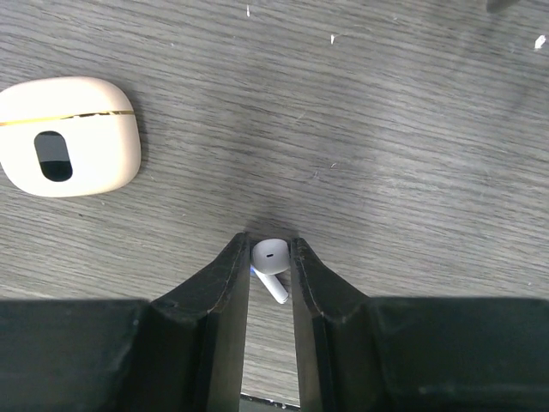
How do the spot at pixel [236, 272] and the spot at pixel [43, 227] compare, which is closer to the camera? Answer: The spot at pixel [236, 272].
Estimate the camera's range to the spot at pixel [41, 348]. (Unit: centimeters) Answer: 3.2 centimeters.
Distance from camera: which is greater, the spot at pixel [348, 361] or the spot at pixel [260, 156]? Answer: The spot at pixel [260, 156].
